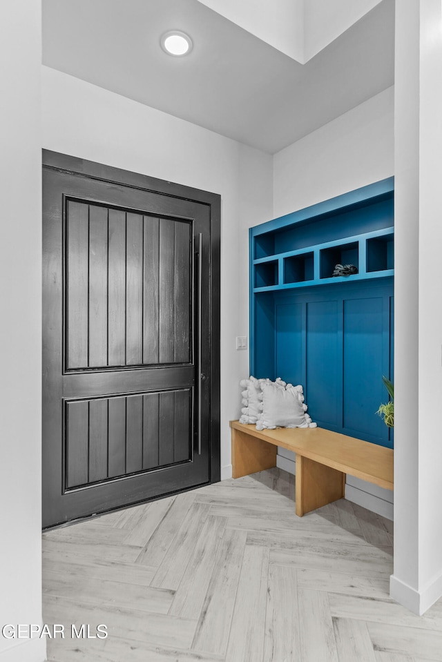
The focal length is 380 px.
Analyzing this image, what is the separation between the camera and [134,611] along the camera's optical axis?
1533mm

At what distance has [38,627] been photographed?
128 cm

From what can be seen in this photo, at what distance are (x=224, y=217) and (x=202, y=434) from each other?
1.61m

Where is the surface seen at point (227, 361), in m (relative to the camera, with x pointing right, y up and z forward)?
(0.05, -0.23, 2.85)

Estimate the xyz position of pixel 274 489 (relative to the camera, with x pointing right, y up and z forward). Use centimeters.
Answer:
(37, -111, 262)

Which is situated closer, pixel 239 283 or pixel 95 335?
pixel 95 335

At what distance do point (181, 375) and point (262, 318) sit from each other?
32.8 inches

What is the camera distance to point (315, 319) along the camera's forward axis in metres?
2.75

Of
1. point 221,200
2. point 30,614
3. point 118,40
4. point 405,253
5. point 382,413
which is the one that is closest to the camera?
point 30,614

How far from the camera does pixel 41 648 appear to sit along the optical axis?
50.9 inches

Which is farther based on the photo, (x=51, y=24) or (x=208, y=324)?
(x=208, y=324)

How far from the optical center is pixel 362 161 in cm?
245

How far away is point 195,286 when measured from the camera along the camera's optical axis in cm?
266

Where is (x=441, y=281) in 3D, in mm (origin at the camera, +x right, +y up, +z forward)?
(974, 216, 1658)

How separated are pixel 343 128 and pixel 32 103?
81.0 inches

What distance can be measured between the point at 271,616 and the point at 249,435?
144 cm

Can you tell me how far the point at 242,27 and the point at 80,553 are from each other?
2728 millimetres

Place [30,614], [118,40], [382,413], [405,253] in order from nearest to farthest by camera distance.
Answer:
1. [30,614]
2. [405,253]
3. [118,40]
4. [382,413]

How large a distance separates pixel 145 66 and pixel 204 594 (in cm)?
268

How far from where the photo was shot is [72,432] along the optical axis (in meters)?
2.19

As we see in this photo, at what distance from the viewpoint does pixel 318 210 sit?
246cm

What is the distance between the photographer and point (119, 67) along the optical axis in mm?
2094

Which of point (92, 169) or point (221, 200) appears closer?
point (92, 169)
